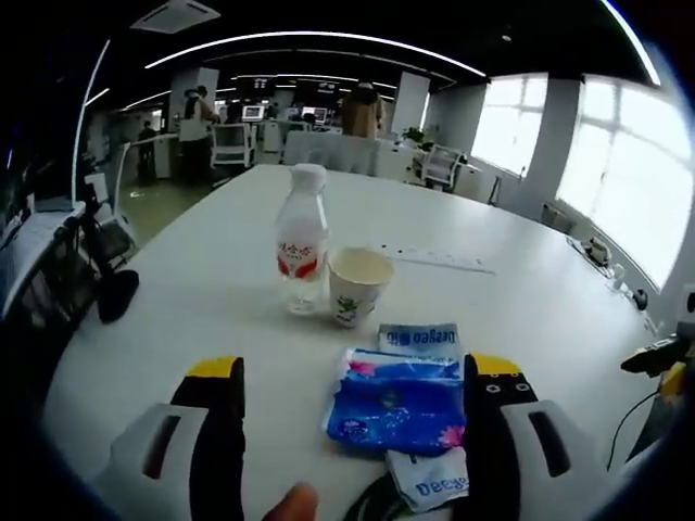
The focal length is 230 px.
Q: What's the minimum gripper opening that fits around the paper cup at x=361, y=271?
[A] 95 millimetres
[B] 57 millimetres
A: B
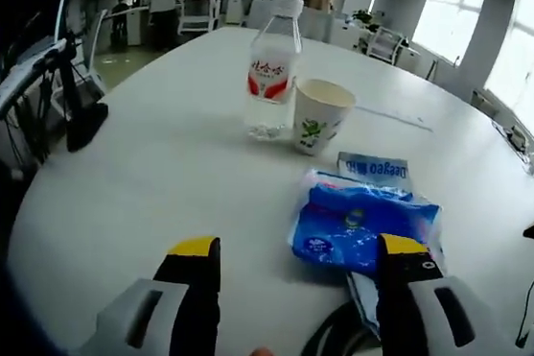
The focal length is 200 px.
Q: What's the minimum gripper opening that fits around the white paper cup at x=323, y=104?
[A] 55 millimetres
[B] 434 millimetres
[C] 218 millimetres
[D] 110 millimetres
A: A
